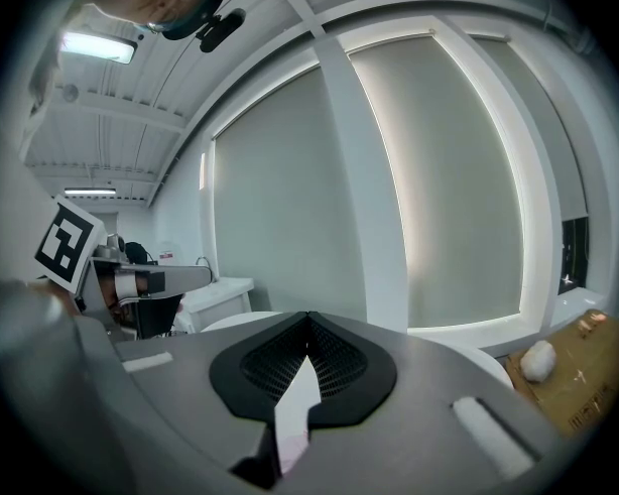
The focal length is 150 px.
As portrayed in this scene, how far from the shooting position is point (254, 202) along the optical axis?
46.58 inches

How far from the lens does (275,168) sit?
1.05 m

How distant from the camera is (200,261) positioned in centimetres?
123.9

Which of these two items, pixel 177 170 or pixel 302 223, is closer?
pixel 302 223

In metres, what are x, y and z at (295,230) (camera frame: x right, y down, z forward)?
(-0.093, -0.116, 1.025)

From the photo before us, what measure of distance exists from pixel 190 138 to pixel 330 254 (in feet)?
8.10

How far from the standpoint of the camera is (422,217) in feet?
2.20

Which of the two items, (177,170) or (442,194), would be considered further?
(177,170)

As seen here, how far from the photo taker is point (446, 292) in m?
0.65

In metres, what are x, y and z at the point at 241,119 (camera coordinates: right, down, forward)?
(-0.710, -1.319, 1.201)

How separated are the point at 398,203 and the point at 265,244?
945 mm

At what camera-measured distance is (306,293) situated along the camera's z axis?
3.407ft

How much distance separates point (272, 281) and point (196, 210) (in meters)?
1.22

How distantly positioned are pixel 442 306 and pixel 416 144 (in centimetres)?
89.7

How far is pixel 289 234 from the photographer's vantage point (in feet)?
3.45

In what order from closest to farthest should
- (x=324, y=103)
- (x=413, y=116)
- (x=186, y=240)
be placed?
1. (x=413, y=116)
2. (x=324, y=103)
3. (x=186, y=240)

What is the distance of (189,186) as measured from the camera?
1546 mm

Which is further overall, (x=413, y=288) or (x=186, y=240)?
(x=186, y=240)

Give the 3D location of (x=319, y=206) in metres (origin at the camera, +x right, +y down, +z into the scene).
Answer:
(0.060, -0.259, 0.929)

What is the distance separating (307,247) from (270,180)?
0.59m

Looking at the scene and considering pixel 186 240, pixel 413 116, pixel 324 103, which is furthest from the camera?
pixel 186 240

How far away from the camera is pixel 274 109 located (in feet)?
3.30

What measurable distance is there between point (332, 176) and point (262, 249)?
0.75m
